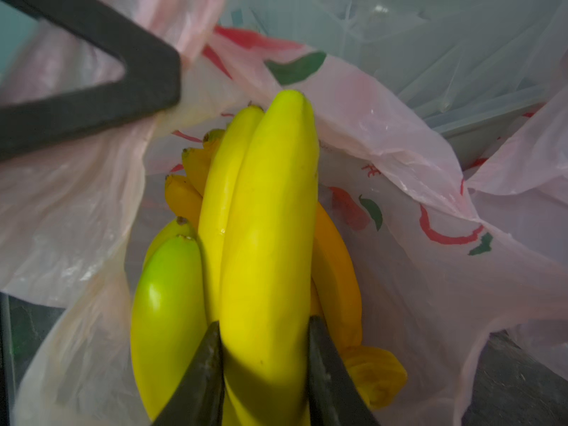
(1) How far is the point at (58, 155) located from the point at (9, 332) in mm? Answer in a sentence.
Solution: The straight-line distance between the point at (58, 155) and the point at (9, 332) is 350 mm.
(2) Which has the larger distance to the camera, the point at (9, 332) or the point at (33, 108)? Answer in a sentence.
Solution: Seen from the camera, of the point at (9, 332) and the point at (33, 108) the further one is the point at (9, 332).
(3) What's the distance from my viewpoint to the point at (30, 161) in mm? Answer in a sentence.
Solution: From where the picture was taken, the point at (30, 161) is about 59 mm away.
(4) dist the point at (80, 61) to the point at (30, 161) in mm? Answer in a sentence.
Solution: The estimated distance from the point at (30, 161) to the point at (80, 61) is 30 mm.
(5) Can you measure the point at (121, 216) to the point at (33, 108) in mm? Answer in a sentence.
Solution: The distance separating the point at (121, 216) and the point at (33, 108) is roughly 36 mm.
